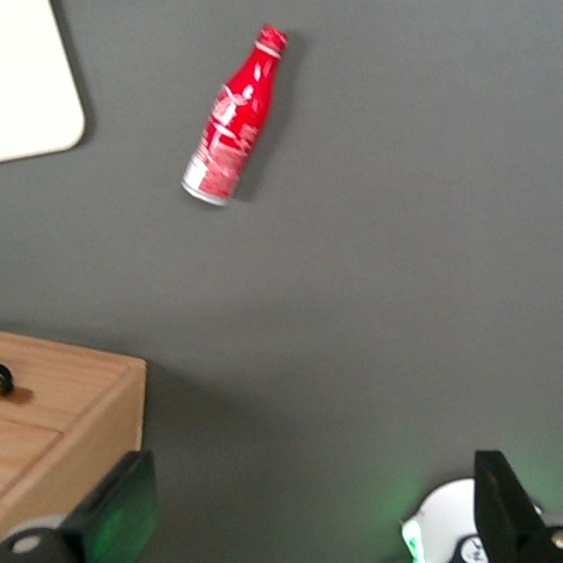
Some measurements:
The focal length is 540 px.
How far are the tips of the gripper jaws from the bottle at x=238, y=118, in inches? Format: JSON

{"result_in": 17.6}

